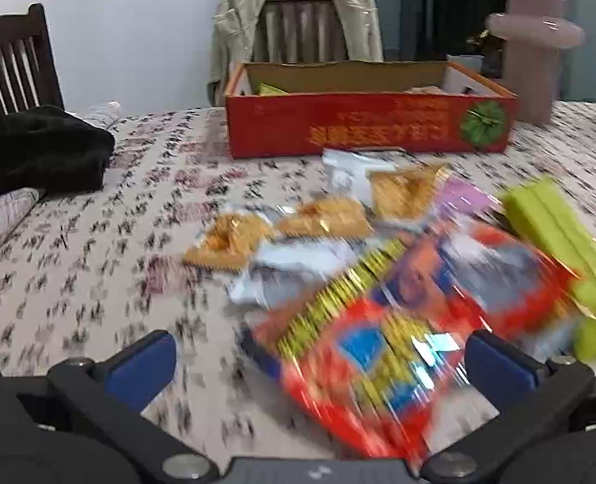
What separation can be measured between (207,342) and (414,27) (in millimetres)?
2055

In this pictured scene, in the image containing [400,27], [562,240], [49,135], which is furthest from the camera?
[400,27]

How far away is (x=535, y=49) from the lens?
21.07 inches

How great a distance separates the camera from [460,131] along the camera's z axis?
1.532ft

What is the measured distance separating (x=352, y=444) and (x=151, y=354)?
0.318 ft

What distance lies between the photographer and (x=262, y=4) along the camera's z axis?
1.225 m

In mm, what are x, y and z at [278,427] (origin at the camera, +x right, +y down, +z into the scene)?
(-10, 84, 196)

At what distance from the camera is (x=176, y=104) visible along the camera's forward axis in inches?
70.71

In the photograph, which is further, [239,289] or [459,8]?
[459,8]

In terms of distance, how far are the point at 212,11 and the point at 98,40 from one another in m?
0.495

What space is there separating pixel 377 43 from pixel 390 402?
1.321 meters

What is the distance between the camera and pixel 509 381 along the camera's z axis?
0.332 ft

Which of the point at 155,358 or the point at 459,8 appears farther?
the point at 459,8

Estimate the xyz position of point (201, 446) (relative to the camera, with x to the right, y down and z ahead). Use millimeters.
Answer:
(-44, 91, 186)

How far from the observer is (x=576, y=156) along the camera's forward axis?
0.473 metres

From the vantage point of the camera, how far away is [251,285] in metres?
0.265

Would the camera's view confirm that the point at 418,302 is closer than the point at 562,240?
Yes

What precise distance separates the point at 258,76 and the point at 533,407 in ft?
2.088

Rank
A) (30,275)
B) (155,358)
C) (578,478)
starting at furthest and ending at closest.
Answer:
1. (30,275)
2. (155,358)
3. (578,478)

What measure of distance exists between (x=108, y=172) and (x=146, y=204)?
10.8 cm

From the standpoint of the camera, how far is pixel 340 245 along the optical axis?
0.888ft

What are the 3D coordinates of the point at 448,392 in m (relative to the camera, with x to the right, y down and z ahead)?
(0.072, 0.074, 0.205)

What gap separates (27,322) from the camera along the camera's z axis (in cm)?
25.5
